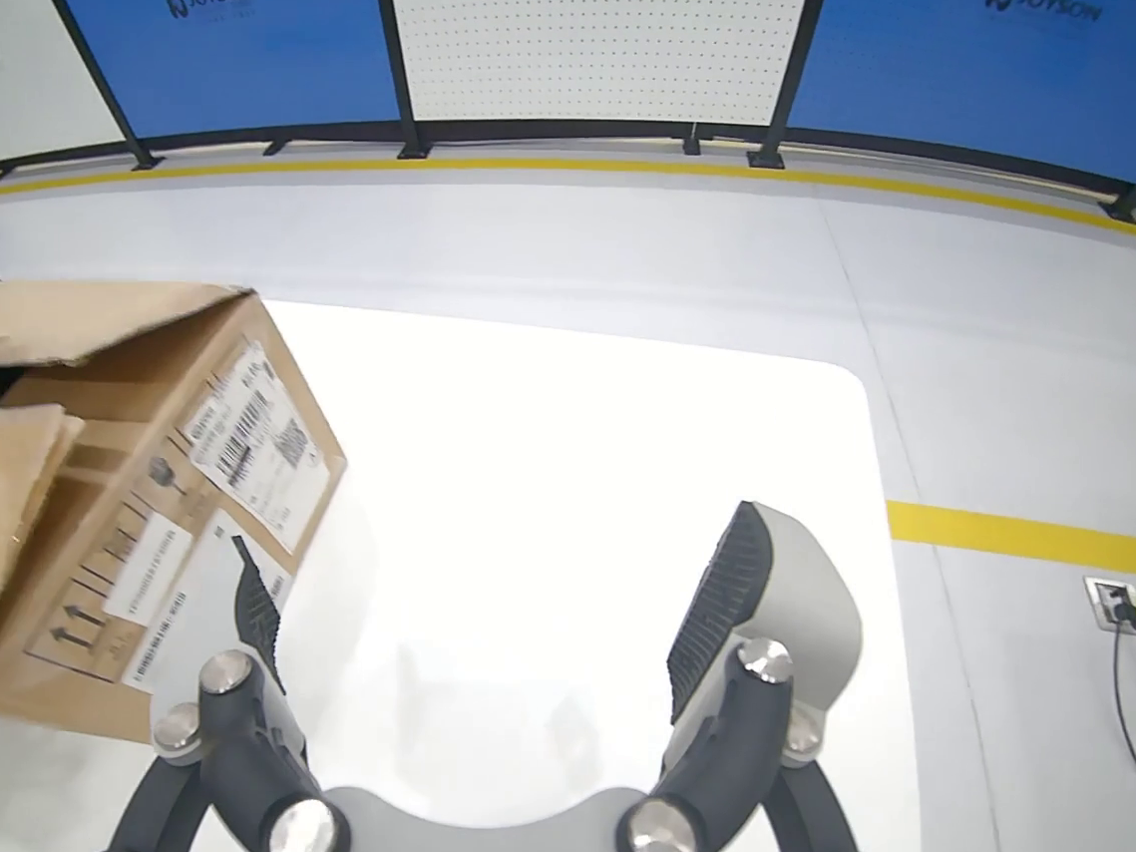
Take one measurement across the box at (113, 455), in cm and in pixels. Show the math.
Real span ≈ 22.6 cm
Endpoints: (113, 283), (113, 735)
Span in pixels = 735 - 283 = 452 px
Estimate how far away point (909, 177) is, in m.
1.80
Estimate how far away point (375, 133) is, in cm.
215.7
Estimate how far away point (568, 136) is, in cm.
204.1
